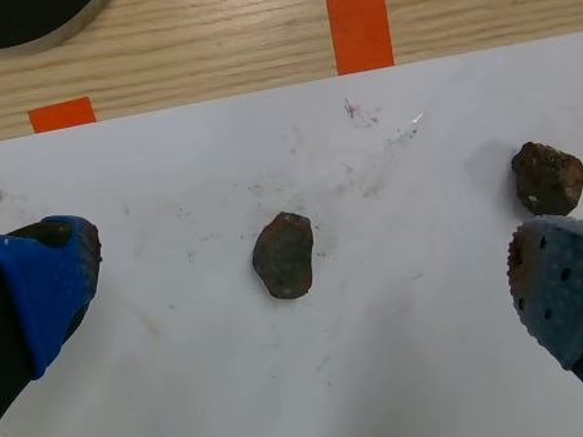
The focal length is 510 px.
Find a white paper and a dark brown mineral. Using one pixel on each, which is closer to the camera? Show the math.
White paper: pixel (382, 406), depth: about 19.2 cm
Dark brown mineral: pixel (281, 254), depth: about 16.4 cm
Comparison: 16.4 < 19.2
Closer: dark brown mineral
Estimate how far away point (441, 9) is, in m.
0.17
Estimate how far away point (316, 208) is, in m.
0.18
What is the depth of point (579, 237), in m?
0.09
